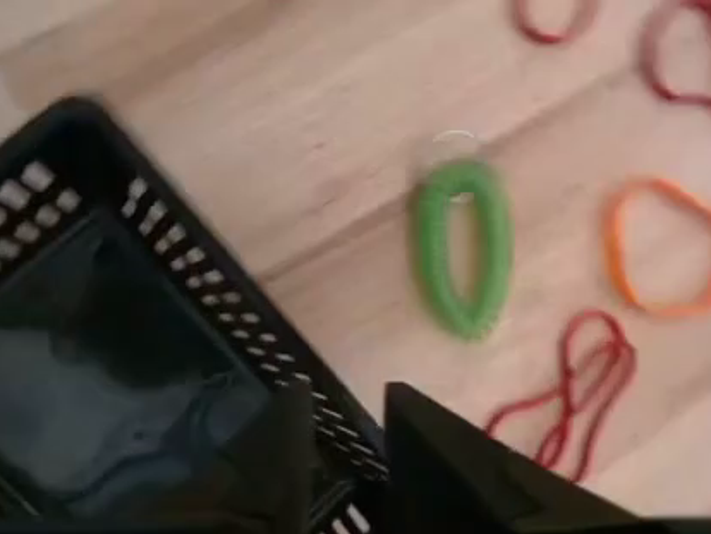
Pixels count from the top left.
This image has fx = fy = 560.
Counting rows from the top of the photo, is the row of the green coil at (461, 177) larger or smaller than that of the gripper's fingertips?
smaller
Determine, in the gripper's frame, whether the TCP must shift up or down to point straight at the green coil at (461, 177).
up
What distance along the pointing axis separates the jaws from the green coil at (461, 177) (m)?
0.101 m
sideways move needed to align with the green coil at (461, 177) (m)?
right by 0.046 m
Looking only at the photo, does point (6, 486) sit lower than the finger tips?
yes
